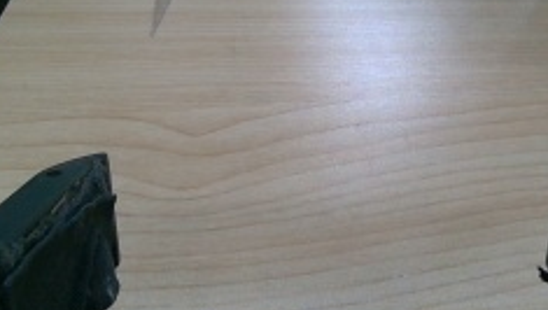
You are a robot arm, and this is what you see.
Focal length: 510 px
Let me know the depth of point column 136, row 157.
About 6.6 inches.
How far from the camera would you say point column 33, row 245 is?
It's about 2.7 inches away.
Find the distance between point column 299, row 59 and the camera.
About 8.2 inches.
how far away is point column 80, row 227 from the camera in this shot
The depth is 3.2 inches.
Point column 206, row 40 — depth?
8.6 inches.
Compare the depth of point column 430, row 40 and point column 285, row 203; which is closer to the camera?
It's point column 285, row 203.
